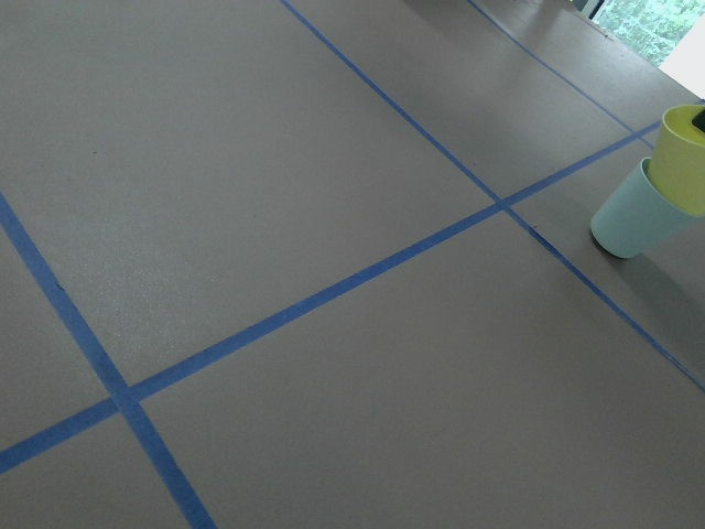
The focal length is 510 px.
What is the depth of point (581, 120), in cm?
73.1
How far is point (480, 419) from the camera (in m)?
0.34
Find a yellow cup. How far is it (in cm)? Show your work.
Position in the image: (676, 170)
Edge pixels: (676, 107), (676, 205)
Span in the image = 205 - 107 = 98 px
Real span ≈ 8.9 cm
Depth = focal length * real span / span in the image = 510 * 8.9 / 98 = 46.3 cm
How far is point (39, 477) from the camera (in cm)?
23.5
